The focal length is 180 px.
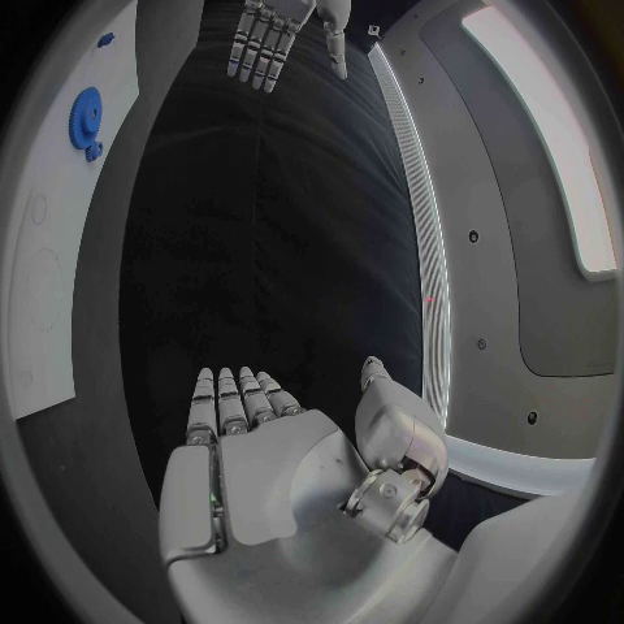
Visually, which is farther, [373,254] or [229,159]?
[373,254]

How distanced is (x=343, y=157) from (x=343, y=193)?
0.753 feet

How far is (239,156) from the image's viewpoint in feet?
1.825

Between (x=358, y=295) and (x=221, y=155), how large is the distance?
0.767 meters

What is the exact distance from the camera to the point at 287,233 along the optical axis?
66.2 centimetres

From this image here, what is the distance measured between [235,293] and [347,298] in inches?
19.20

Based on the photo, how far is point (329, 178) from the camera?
0.807 metres

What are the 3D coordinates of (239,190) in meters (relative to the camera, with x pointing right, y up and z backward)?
(-0.246, 0.356, -0.560)

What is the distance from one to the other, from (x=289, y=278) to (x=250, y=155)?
1.451 ft

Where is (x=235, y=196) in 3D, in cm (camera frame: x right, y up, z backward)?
(-25.7, 33.1, -55.4)

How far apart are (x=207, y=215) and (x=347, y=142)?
960 millimetres

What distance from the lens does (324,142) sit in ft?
2.674

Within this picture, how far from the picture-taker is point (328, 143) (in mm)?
830

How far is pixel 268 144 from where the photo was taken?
24.73 inches

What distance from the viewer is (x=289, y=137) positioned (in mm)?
689

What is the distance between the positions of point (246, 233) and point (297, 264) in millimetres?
216

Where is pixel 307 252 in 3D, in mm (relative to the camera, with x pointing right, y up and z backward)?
(2, 192, -704)

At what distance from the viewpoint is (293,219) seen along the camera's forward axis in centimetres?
67.6

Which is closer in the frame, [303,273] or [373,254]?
[303,273]

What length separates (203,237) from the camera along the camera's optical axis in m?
0.490
